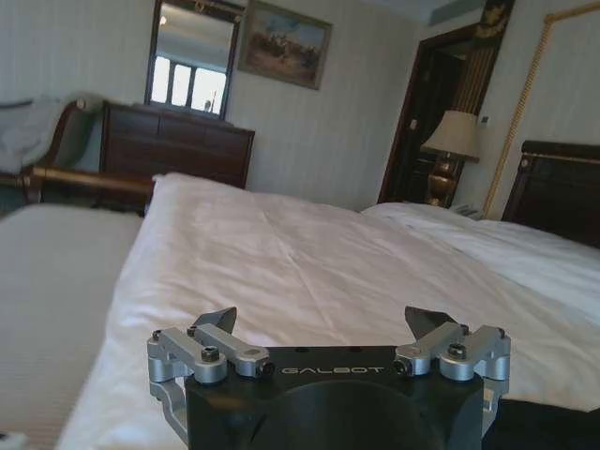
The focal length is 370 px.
**Question:** From the camera's point of view, which is nearer: pixel (x=525, y=316) or pixel (x=396, y=48)? Reply in plain English.
**Answer:** Pixel (x=525, y=316) is nearer.

**Question:** Depth comparison between pixel (x=236, y=70) and pixel (x=154, y=190): which is farther? Reply in plain English.
**Answer:** The farther one is pixel (x=236, y=70).

**Question:** Guess how far pixel (x=388, y=93) is from the lens. Reply in plain English.
**Answer:** Looks like 3.81 meters.

**Question:** how far is it pixel (x=333, y=103) to pixel (x=388, y=93)
Reply in plain English.
**Answer:** Straight line: 0.62 meters.

**Question:** Distance of pixel (x=333, y=103) from the lens? Reply in plain English.
**Answer:** I'd estimate 3.68 meters.

**Question:** Q: distance between pixel (x=154, y=190) and pixel (x=525, y=316)? Reply in plain English.
**Answer:** Somewhere around 1.39 meters.

